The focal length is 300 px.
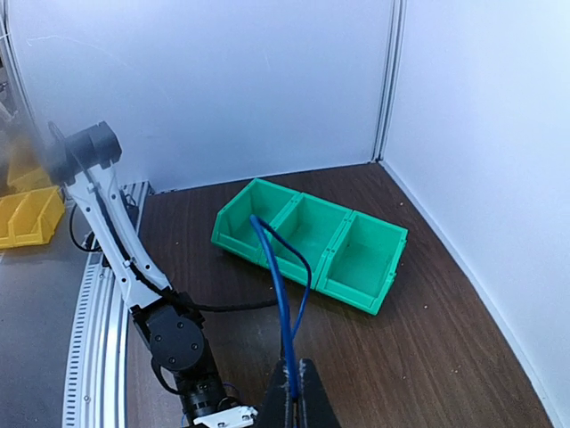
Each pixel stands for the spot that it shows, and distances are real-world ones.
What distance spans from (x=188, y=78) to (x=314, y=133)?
39.2 centimetres

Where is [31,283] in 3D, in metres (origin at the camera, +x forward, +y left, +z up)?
(0.530, 0.623, -0.171)

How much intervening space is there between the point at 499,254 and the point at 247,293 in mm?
514

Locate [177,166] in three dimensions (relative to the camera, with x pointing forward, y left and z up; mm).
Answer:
(823, 321, 132)

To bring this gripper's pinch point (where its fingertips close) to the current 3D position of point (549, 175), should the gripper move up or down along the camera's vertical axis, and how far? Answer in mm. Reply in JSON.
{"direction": "up", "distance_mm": 116}

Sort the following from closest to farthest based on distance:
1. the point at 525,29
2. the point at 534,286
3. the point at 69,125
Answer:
the point at 525,29 → the point at 534,286 → the point at 69,125

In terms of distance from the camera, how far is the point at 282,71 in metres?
0.721

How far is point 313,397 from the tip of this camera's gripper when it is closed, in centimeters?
2.5

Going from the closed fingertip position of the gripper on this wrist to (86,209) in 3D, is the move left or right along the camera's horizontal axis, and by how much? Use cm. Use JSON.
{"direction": "left", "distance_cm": 23.0}

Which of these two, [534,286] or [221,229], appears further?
[221,229]

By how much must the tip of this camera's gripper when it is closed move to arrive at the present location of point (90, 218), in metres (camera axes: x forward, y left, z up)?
(0.198, 0.226, 0.047)

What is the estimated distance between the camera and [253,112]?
30.61 inches

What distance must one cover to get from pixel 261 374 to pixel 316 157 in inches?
26.02

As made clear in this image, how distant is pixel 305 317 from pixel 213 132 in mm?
540

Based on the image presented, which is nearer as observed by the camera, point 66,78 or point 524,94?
point 524,94

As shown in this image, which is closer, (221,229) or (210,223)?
(221,229)

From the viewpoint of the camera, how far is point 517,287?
0.459 m

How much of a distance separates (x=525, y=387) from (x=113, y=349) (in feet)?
2.501

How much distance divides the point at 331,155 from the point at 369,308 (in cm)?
55.4

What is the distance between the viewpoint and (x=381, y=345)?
18.67 inches

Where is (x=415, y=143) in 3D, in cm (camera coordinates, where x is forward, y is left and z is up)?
(75.4, -34.0, 18.6)

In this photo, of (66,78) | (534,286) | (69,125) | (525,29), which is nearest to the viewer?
(525,29)

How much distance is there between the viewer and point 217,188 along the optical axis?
803mm

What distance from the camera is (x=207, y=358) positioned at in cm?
29.4

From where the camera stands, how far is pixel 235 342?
48.1 cm

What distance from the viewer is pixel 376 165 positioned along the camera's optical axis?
35.31 inches

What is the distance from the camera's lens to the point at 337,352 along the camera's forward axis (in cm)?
46.8
